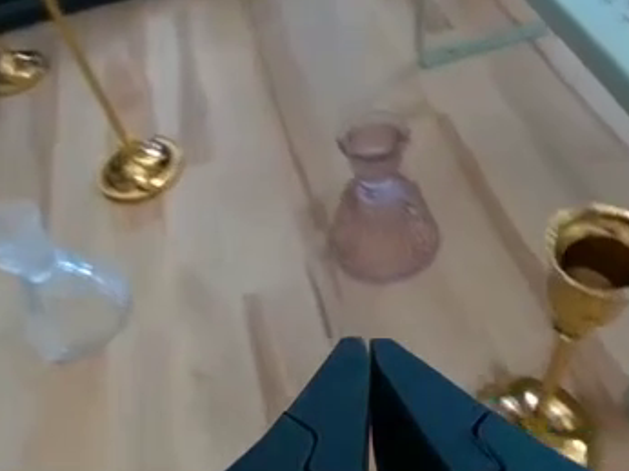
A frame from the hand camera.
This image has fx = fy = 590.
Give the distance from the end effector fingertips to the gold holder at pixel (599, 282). 96 millimeters
